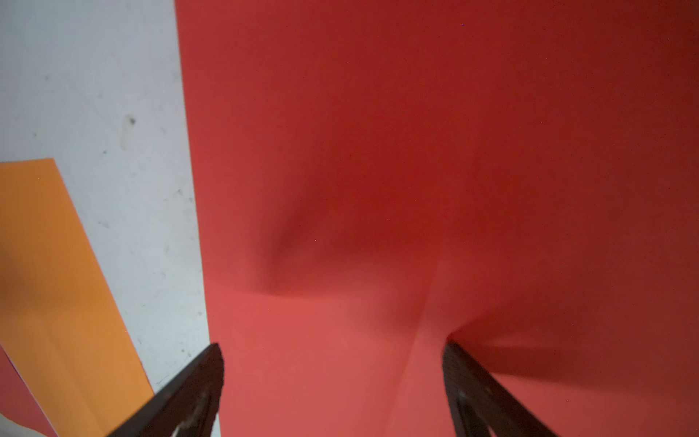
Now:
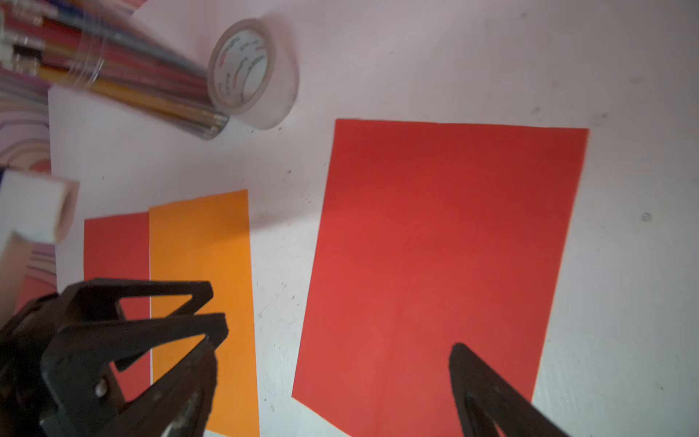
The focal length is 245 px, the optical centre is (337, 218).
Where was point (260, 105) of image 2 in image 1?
out of view
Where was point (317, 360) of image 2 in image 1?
out of view
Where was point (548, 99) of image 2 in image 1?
out of view
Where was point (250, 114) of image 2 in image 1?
out of view
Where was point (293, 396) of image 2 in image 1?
out of view
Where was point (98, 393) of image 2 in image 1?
moved
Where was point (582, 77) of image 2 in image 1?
out of view
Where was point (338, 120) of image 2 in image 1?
out of view
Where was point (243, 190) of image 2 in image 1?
[47, 160]
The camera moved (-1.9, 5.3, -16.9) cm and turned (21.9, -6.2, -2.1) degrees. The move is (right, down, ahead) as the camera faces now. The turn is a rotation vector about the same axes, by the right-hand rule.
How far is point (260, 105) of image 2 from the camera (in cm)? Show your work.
Match in image 1: out of view, so can't triangulate
Estimated depth ≈ 26.1 cm
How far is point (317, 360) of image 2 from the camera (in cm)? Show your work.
Match in image 1: out of view, so can't triangulate
Estimated depth ≈ 27.0 cm
